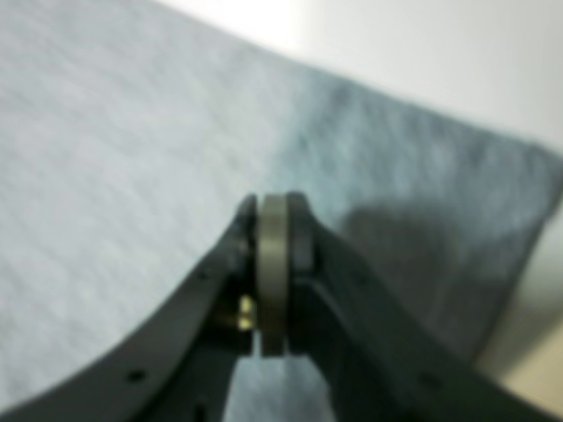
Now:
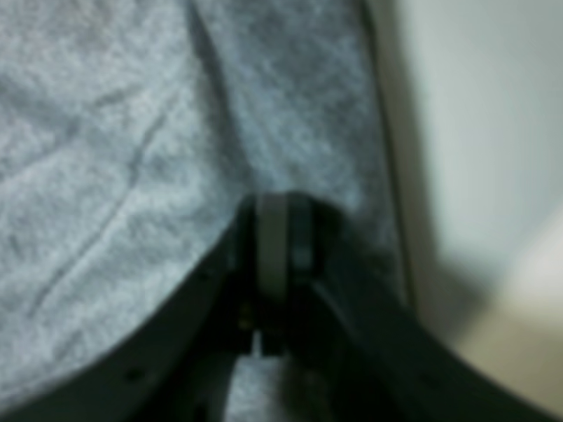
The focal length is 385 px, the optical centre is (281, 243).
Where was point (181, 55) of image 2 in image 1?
hidden
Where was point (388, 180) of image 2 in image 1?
hidden
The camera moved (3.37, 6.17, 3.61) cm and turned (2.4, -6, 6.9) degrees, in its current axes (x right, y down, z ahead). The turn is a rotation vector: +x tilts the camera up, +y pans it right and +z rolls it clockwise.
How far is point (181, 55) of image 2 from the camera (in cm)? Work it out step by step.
In image 1: hidden, so can't triangulate
Depth by eye ≈ 12.5 cm
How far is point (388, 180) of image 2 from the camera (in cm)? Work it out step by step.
In image 1: hidden, so can't triangulate
Depth by eye ≈ 10.8 cm
